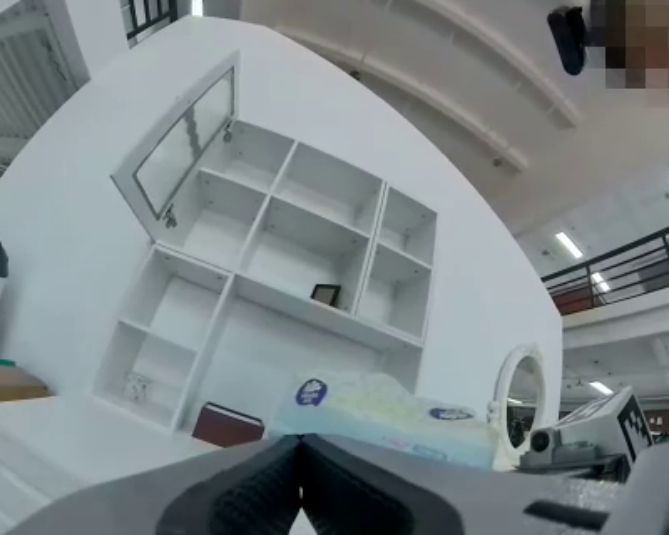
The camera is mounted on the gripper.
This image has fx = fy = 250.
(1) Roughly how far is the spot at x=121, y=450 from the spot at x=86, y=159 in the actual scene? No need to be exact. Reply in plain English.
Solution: The 3D distance between the spot at x=121, y=450 and the spot at x=86, y=159 comes to 139 cm.
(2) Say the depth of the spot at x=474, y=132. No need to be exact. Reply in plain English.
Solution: The range from the camera to the spot at x=474, y=132 is 452 cm.
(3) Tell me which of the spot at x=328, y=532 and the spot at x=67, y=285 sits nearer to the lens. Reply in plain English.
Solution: Between the spot at x=67, y=285 and the spot at x=328, y=532, the nearer to the camera turns out to be the spot at x=328, y=532.
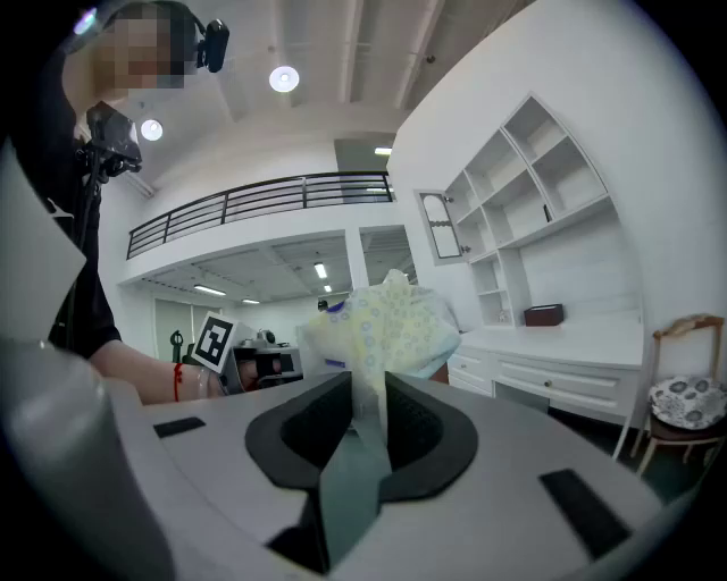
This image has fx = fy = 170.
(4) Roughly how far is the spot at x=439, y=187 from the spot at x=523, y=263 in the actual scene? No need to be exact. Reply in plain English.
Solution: The 3D distance between the spot at x=439, y=187 and the spot at x=523, y=263 comes to 120 cm.
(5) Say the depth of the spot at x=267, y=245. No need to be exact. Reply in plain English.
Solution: The range from the camera to the spot at x=267, y=245 is 253 cm.
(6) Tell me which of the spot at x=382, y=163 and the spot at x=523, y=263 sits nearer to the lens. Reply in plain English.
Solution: Between the spot at x=523, y=263 and the spot at x=382, y=163, the nearer to the camera turns out to be the spot at x=523, y=263.
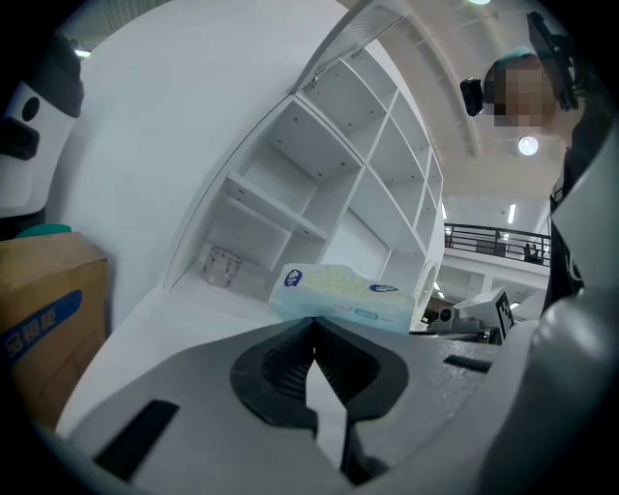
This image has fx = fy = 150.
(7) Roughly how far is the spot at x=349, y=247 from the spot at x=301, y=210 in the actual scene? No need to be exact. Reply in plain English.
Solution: The 3D distance between the spot at x=349, y=247 and the spot at x=301, y=210 comes to 33 cm.
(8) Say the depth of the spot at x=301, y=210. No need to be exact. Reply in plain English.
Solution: The range from the camera to the spot at x=301, y=210 is 56 cm.
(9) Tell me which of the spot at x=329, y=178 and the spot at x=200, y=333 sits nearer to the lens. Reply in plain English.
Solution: Between the spot at x=200, y=333 and the spot at x=329, y=178, the nearer to the camera turns out to be the spot at x=200, y=333.
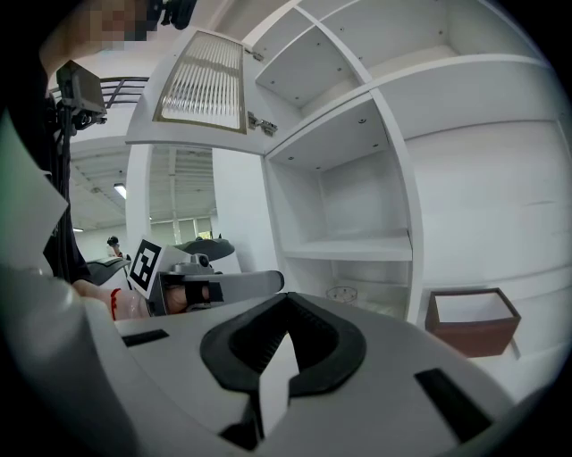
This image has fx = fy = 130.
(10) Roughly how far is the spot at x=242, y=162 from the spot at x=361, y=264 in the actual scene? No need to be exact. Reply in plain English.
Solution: The 3D distance between the spot at x=242, y=162 and the spot at x=361, y=264 comes to 99 cm.
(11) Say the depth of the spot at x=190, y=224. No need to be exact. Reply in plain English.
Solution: The range from the camera to the spot at x=190, y=224 is 440 cm.
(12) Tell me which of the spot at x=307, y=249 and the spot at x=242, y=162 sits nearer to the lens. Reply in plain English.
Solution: Between the spot at x=242, y=162 and the spot at x=307, y=249, the nearer to the camera turns out to be the spot at x=307, y=249.
